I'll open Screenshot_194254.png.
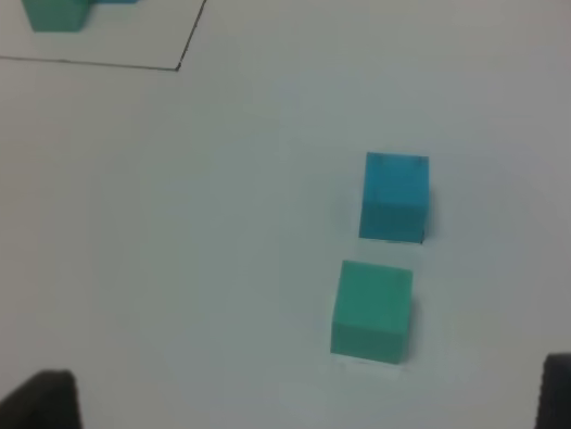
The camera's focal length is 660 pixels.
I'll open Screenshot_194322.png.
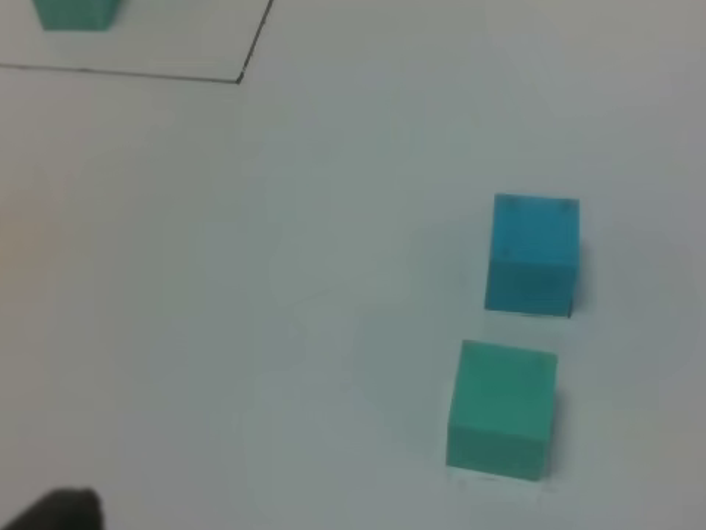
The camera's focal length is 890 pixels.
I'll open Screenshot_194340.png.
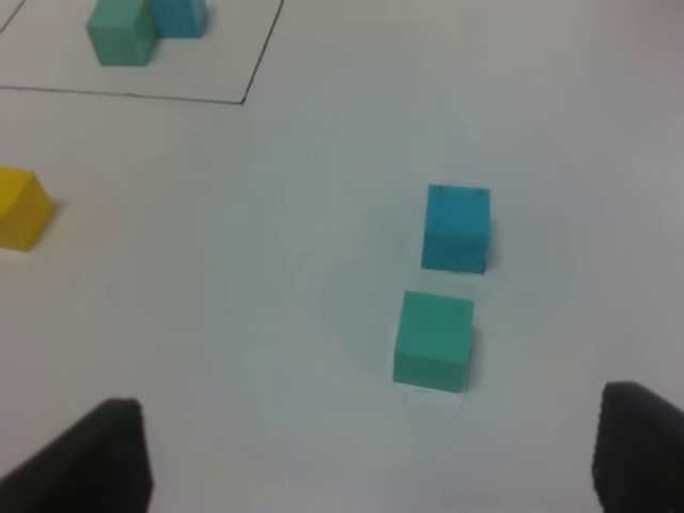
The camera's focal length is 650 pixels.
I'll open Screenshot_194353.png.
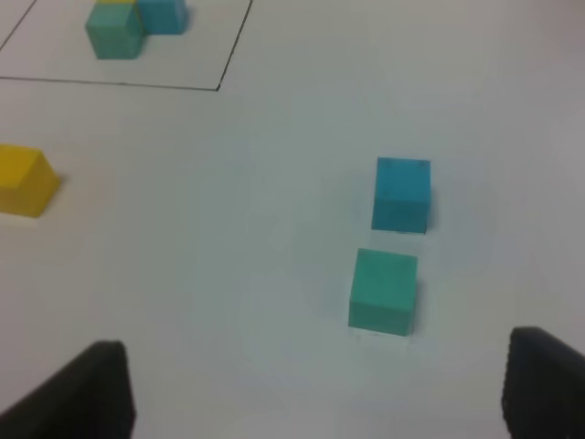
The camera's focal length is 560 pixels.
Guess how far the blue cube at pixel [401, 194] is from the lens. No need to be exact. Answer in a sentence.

The range from the camera to the blue cube at pixel [401, 194] is 402 mm.

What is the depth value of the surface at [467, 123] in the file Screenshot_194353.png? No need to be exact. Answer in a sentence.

The surface at [467, 123] in the file Screenshot_194353.png lies at roughly 503 mm from the camera.

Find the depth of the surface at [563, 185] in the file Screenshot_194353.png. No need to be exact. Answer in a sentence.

The image puts the surface at [563, 185] in the file Screenshot_194353.png at a depth of 455 mm.

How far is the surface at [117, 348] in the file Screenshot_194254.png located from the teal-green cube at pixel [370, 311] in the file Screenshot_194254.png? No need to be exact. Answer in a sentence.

A straight line from the surface at [117, 348] in the file Screenshot_194254.png to the teal-green cube at pixel [370, 311] in the file Screenshot_194254.png would be 149 mm long.

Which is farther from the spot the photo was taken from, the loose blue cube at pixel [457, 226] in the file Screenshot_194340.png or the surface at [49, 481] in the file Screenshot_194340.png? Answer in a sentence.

Of the loose blue cube at pixel [457, 226] in the file Screenshot_194340.png and the surface at [49, 481] in the file Screenshot_194340.png, the more distant from the viewpoint is the loose blue cube at pixel [457, 226] in the file Screenshot_194340.png.

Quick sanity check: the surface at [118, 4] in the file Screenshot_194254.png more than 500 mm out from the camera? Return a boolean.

True

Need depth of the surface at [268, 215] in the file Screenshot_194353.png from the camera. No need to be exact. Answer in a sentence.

The surface at [268, 215] in the file Screenshot_194353.png lies at roughly 446 mm from the camera.

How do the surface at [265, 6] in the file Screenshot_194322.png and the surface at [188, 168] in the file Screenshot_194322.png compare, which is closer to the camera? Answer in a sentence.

Between the surface at [265, 6] in the file Screenshot_194322.png and the surface at [188, 168] in the file Screenshot_194322.png, the one closer to the camera is the surface at [188, 168] in the file Screenshot_194322.png.

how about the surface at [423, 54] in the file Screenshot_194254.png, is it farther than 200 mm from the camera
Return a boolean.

True

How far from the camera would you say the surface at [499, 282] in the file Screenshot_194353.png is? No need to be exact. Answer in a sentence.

The camera sees the surface at [499, 282] in the file Screenshot_194353.png at a depth of 401 mm.

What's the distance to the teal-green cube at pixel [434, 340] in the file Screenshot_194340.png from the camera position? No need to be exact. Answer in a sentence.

In camera coordinates, the teal-green cube at pixel [434, 340] in the file Screenshot_194340.png has a depth of 359 mm.

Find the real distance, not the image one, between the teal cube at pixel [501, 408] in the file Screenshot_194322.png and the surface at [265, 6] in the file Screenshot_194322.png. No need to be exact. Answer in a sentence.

The distance from the teal cube at pixel [501, 408] in the file Screenshot_194322.png to the surface at [265, 6] in the file Screenshot_194322.png is 351 mm.

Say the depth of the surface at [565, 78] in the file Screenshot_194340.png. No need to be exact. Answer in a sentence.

In camera coordinates, the surface at [565, 78] in the file Screenshot_194340.png has a depth of 556 mm.

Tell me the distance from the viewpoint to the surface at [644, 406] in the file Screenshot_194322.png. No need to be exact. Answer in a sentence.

The distance from the camera to the surface at [644, 406] in the file Screenshot_194322.png is 395 mm.

